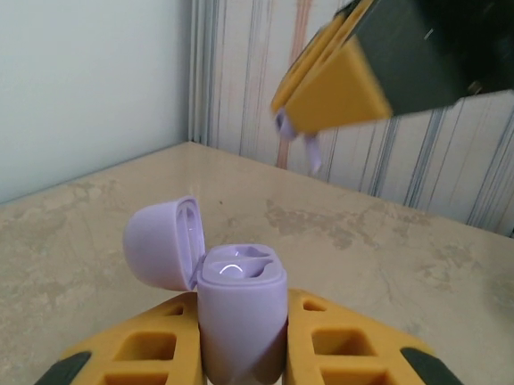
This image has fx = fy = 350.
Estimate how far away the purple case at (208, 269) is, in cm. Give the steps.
Real size ≈ 4.5 cm
Endpoints: (162, 204), (281, 371)
Size in the image = √((281 - 162)² + (371 - 204)²) = 205 px
Depth = focal length · real size / size in the image = 350 · 4.5 / 205 = 7.7 cm
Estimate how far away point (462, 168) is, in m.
0.643
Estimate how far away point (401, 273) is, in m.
0.466
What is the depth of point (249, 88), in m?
0.836
